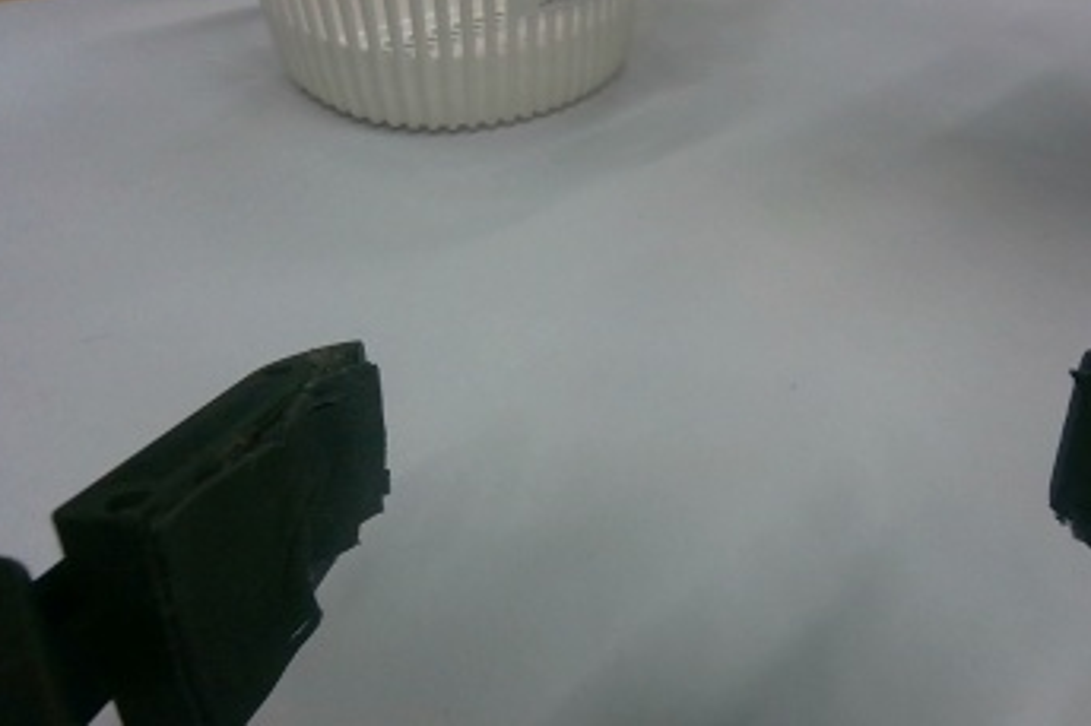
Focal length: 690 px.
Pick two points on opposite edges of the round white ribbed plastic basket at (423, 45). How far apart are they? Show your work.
Real size ≈ 13.2 cm
Edge pixels: (280, 47), (626, 47)
Apparent size = 626 − 280 = 346 px
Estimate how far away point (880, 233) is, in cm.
25.1
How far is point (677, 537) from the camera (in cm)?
16.0
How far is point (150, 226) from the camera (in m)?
0.210
